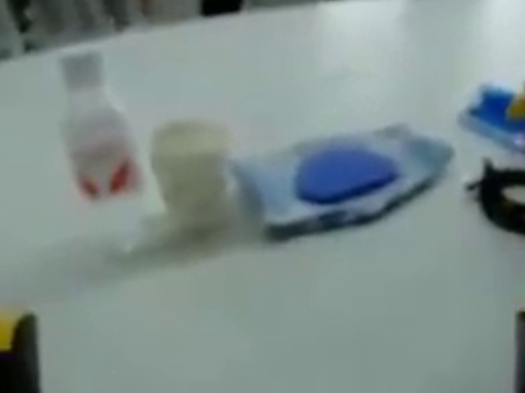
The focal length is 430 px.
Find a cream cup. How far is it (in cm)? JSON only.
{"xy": [190, 165], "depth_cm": 33.8}
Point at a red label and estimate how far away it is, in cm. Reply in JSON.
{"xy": [117, 176], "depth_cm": 31.7}
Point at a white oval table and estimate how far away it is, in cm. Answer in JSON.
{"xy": [275, 353], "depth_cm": 25.9}
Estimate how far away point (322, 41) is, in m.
0.897
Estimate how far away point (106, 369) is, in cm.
24.5
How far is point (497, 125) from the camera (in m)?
0.510
